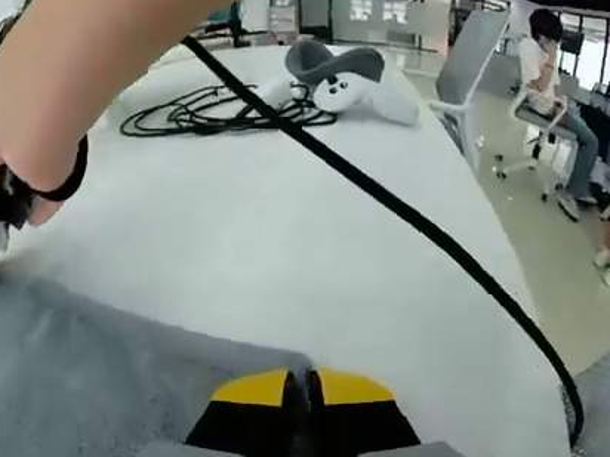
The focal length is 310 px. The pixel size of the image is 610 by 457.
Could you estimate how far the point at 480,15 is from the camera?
0.82m

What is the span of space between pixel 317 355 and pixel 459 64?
1140mm

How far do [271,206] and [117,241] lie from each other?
0.380 ft

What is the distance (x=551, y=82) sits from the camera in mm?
1431

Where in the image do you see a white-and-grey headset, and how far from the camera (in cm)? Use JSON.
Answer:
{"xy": [348, 74], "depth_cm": 37.4}

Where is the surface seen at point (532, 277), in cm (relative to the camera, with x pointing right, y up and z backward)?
(112.1, -24.2, -124.2)

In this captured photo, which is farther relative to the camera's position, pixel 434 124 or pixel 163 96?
pixel 163 96

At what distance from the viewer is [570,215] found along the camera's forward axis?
1.58 metres

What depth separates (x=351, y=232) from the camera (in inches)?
7.99

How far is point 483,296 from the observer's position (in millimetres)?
157

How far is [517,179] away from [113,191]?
2.52m

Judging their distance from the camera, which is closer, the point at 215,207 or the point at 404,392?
the point at 404,392

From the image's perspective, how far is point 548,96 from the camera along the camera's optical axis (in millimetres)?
1464

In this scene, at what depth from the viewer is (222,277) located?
0.558 feet

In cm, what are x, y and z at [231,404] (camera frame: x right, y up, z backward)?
(-2.2, -5.2, -8.2)

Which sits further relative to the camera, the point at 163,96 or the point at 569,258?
the point at 569,258

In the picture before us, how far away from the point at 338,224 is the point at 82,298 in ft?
0.57

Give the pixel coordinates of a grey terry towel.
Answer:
[59,416]

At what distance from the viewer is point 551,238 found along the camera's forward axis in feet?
4.77

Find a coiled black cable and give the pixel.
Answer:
(208, 107)
